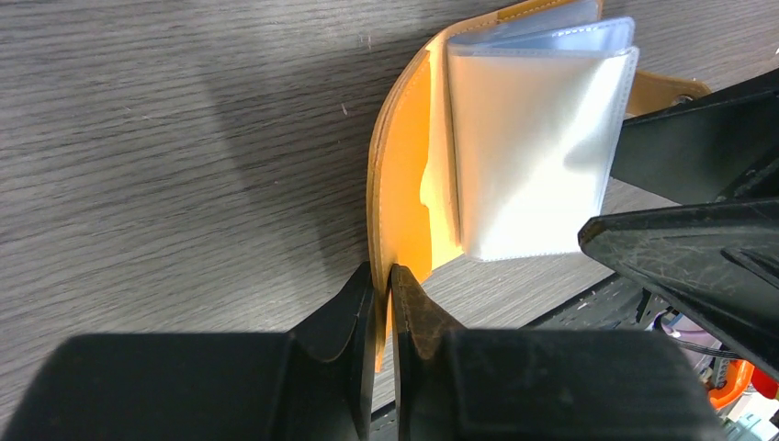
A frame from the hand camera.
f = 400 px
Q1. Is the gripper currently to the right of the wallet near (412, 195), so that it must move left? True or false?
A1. false

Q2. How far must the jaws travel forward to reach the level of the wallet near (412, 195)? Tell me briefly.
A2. The axial distance from the jaws to the wallet near (412, 195) is 0.7 in.

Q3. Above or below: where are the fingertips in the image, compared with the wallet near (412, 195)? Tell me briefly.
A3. The fingertips appear below the wallet near (412, 195) in the image.

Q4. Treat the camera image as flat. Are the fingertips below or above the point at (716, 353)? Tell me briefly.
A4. The fingertips appear above the point at (716, 353) in the camera image.

